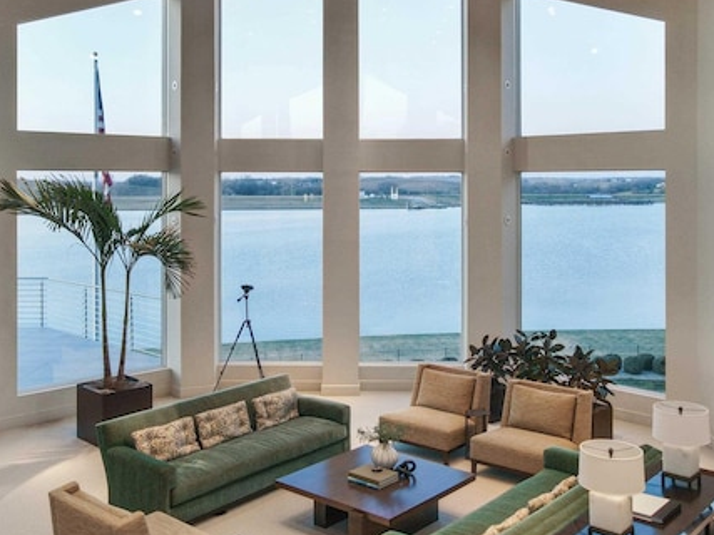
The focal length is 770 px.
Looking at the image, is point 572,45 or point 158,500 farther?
point 572,45

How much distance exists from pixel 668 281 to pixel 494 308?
1926 mm

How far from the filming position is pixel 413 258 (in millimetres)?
9635

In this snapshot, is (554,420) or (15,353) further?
(15,353)

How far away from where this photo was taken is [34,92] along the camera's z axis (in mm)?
8203

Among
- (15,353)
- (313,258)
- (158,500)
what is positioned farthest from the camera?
(313,258)

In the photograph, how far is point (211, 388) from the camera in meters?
9.22

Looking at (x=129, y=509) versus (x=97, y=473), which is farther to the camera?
(x=97, y=473)

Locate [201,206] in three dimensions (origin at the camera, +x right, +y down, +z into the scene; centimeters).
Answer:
(-163, -64, 805)

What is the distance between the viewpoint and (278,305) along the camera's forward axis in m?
9.65

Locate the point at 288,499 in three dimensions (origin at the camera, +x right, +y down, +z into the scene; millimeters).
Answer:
(-558, 1866, 6359)

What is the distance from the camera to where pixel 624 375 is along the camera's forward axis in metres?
8.66

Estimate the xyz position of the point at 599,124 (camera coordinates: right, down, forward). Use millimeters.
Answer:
(2669, -1580, 8547)

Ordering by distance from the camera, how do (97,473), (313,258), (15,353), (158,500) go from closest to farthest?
(158,500)
(97,473)
(15,353)
(313,258)

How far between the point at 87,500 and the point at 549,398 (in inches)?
161

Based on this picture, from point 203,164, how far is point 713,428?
6.06 meters

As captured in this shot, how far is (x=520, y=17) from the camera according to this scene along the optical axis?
29.8 ft

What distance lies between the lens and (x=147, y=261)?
908 centimetres

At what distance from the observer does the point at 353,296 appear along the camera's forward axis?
9393 mm

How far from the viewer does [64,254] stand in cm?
855

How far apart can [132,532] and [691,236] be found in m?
6.20

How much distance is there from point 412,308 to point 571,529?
548 centimetres

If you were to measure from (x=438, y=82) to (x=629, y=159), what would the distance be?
2460 millimetres
